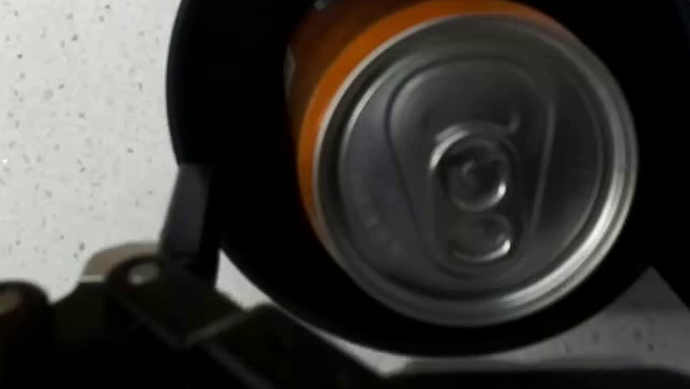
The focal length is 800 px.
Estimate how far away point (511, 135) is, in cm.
13.4
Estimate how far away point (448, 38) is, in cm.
13.0
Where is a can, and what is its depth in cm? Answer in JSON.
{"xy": [460, 113], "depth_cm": 13.3}
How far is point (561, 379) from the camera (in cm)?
9.7
